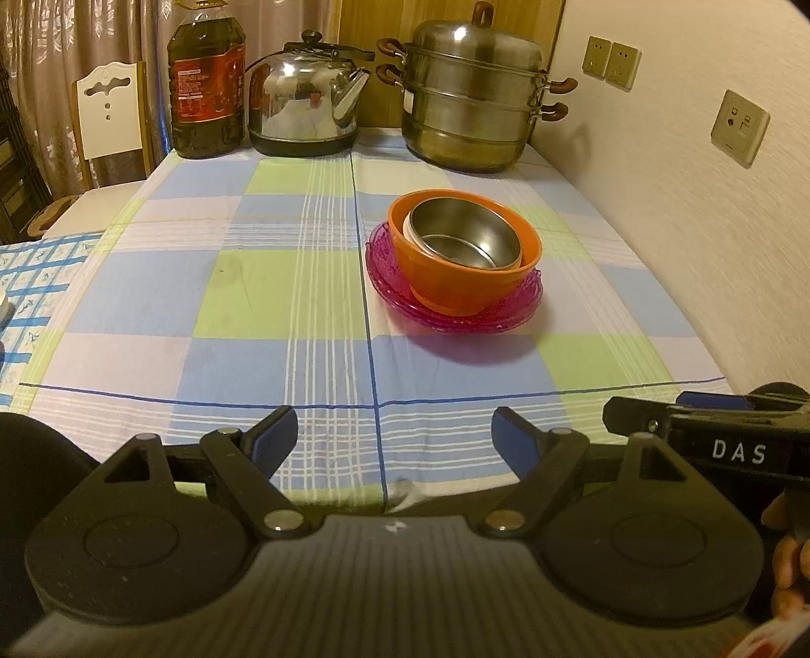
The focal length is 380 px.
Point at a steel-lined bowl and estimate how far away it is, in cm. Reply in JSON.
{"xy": [459, 232], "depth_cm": 40.1}
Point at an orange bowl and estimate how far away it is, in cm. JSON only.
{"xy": [451, 289], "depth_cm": 32.1}
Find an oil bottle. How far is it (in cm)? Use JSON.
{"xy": [206, 49], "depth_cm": 48.7}
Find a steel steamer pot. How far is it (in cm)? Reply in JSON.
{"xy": [474, 83], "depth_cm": 54.6}
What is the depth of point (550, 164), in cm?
81.6
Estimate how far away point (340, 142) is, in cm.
67.9
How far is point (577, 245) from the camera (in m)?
0.54
